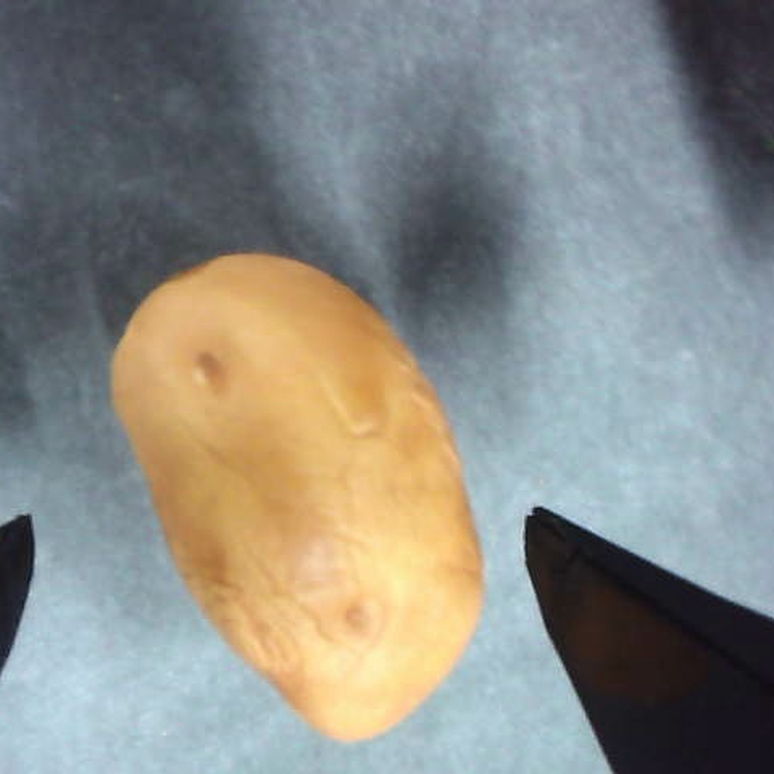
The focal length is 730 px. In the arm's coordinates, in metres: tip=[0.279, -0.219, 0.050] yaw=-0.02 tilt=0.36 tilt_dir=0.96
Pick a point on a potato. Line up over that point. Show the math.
Potato: at (302, 486)
Where the gripper would land: (281, 536)
Error right in the picture ~ 0.000 m
Error up in the picture ~ 0.012 m
Picture right, in the arm's axes = (cos(yaw), sin(yaw)) = (cos(-0.02), sin(-0.02)) = (1.000, -0.020)
Picture up, in the arm's axes = (-sin(yaw), cos(yaw)) = (0.020, 1.000)
Move = error right * picture right + error up * picture up = 0.000 * (1.000, -0.020) + 0.012 * (0.020, 1.000) = (0.000, 0.012) m
Goal = tip + move = (0.279, -0.219) + (0.000, 0.012) = (0.279, -0.207) m
Length of the move = sqrt(0.000**2 + 0.012**2) = 0.012 m
Lined up before moving (within 0.02 m)? 0.012 < 0.02, so yes
